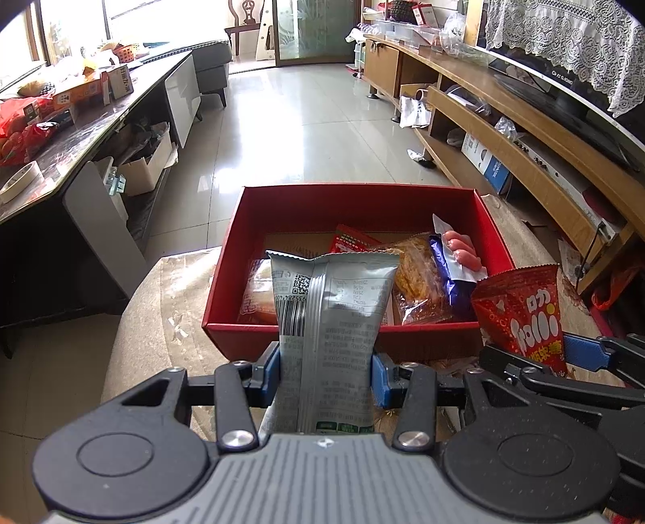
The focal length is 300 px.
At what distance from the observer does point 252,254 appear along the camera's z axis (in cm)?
32.4

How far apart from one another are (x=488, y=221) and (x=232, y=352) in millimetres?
289

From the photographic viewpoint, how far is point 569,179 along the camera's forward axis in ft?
1.325

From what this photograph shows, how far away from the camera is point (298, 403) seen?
128 millimetres

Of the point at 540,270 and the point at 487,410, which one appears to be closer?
the point at 487,410

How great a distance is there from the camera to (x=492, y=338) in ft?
0.467

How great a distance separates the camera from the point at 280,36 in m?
1.851

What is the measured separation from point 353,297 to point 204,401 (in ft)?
0.262

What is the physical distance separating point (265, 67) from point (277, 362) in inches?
101.94

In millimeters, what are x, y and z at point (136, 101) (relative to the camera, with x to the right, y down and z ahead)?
(-429, -407, 492)

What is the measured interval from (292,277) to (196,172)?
0.983 meters

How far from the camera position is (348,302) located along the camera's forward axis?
0.138 metres

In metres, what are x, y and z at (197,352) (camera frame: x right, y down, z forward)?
(-0.125, 0.070, 0.269)

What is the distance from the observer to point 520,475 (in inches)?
1.59

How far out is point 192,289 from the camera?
0.313 metres

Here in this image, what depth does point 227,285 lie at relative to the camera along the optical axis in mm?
259

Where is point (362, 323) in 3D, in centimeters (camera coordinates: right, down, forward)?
(1.7, 1.9, 13.4)

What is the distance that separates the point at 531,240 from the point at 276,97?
5.052 ft

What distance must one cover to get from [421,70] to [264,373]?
1.334 meters

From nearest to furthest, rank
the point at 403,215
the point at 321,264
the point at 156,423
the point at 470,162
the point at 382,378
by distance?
the point at 156,423 → the point at 382,378 → the point at 321,264 → the point at 403,215 → the point at 470,162

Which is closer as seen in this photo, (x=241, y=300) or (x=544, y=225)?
(x=241, y=300)

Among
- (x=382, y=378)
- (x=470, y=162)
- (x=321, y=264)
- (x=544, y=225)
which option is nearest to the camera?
(x=382, y=378)

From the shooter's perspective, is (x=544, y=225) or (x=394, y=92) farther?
(x=394, y=92)
